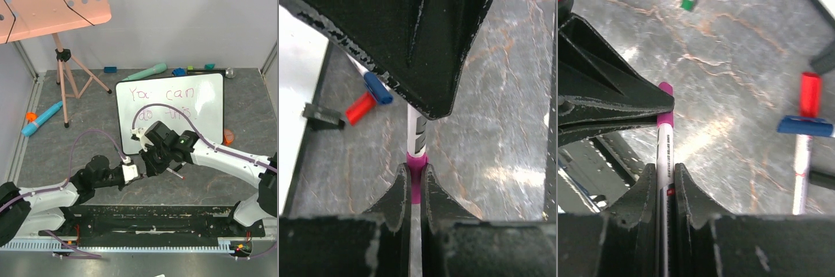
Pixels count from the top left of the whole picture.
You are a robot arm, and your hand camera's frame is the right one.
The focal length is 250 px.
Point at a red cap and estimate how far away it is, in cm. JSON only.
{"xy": [810, 95], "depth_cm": 19.5}
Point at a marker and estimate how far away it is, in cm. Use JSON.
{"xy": [664, 144], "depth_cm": 14.7}
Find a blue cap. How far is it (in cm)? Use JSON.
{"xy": [804, 125], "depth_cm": 19.7}
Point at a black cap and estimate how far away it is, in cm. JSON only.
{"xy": [830, 182], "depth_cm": 21.9}
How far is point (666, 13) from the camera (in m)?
0.213
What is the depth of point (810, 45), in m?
0.192
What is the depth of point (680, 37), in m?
0.218
